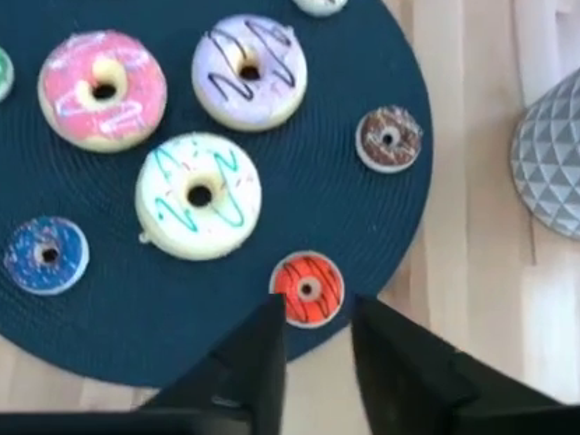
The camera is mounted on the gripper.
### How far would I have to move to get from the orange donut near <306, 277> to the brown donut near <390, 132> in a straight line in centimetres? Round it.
Roughly 13 cm in a straight line.

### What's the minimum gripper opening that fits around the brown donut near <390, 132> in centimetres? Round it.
The brown donut near <390, 132>: about 5 cm.

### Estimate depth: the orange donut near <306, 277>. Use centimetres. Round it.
About 30 cm.

